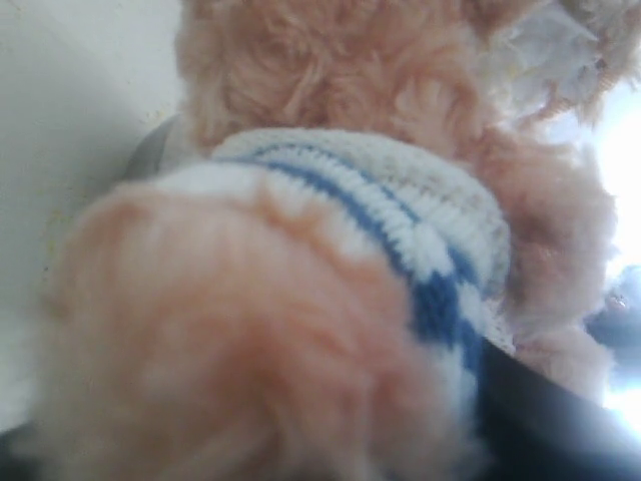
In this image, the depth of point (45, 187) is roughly 21.1 cm.
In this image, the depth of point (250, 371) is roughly 5.9 cm.
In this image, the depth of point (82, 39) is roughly 24.0 cm.
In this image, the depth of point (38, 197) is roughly 20.7 cm.
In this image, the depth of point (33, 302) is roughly 20.0 cm.
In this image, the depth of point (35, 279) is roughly 20.2 cm.
